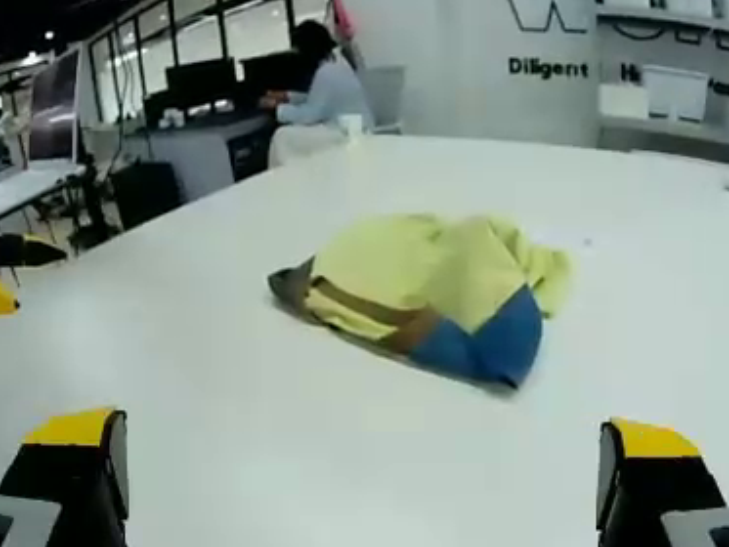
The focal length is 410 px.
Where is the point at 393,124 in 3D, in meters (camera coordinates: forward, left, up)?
(2.206, -0.168, 0.832)

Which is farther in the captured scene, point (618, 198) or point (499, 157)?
point (499, 157)

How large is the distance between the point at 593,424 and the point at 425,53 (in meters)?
2.60

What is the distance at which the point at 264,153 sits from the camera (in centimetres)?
233.3

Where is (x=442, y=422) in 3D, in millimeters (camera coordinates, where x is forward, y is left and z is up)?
(265, -53, -102)

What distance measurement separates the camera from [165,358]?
1.132 feet

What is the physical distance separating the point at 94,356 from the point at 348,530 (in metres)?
0.30

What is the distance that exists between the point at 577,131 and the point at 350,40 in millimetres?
1609

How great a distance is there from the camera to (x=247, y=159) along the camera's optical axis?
2264 mm

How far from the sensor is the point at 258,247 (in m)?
0.55

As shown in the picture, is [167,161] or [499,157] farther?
[167,161]

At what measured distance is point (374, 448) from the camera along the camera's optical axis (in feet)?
0.83

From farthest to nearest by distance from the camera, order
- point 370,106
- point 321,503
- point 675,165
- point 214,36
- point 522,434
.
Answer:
point 214,36 → point 370,106 → point 675,165 → point 522,434 → point 321,503

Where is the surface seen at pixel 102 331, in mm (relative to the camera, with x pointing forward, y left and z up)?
(386, 284, -70)

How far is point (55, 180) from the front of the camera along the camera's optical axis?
1.904 feet

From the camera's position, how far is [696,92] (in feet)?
4.85

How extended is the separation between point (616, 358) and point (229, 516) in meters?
0.30

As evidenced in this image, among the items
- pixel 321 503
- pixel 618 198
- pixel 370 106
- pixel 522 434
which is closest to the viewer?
pixel 321 503

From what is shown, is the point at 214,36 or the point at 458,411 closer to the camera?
the point at 458,411

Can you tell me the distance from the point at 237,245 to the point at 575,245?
0.45 m

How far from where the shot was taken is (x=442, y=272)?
0.36 metres

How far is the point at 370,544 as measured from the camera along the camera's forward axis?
7.51 inches

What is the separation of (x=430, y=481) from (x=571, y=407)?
113 millimetres
